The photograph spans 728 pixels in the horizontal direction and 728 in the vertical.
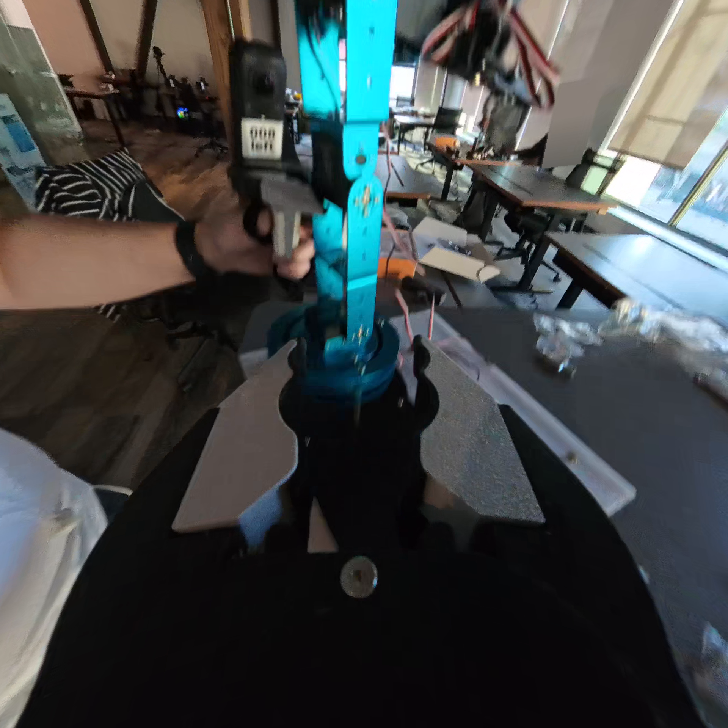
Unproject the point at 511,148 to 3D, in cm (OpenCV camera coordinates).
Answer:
(174.4, -255.2, 361.6)

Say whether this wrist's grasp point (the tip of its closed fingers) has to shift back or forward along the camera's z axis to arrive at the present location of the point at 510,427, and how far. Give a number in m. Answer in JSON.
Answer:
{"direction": "back", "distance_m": 0.069}

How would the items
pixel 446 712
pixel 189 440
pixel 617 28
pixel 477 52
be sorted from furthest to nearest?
pixel 617 28 → pixel 477 52 → pixel 189 440 → pixel 446 712

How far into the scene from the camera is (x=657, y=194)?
3419mm

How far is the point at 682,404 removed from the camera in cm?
36.3

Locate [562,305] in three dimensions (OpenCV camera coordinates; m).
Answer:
(1.457, -0.429, 2.238)

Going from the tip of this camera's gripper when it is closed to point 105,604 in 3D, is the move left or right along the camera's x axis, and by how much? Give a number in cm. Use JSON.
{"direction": "left", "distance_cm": 4.1}

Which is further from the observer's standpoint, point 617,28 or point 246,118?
point 617,28

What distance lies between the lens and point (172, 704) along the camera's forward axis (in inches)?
1.51

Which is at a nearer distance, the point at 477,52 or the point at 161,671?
the point at 161,671

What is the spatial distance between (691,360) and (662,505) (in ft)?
0.896

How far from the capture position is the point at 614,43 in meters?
3.583

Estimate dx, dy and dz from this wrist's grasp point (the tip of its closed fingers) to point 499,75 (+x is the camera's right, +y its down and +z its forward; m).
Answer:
(0.085, -0.165, 0.036)

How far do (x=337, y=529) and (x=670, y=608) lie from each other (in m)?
0.239

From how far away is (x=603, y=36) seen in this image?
12.168 feet

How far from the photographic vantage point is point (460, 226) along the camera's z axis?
3525mm

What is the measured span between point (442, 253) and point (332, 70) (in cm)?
110.0

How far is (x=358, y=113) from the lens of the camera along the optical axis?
156 millimetres

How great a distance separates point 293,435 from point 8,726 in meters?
0.351

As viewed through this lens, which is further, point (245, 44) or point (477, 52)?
point (245, 44)

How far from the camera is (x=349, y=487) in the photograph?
0.251 meters

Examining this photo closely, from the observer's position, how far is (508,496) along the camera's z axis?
0.066m

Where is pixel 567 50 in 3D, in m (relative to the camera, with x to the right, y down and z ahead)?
(2.847, -4.377, 4.266)

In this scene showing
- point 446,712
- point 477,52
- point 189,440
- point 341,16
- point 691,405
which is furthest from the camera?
point 691,405

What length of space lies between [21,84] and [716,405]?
4.038 meters

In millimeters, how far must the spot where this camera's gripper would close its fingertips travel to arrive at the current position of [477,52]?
182

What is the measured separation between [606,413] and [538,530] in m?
0.370
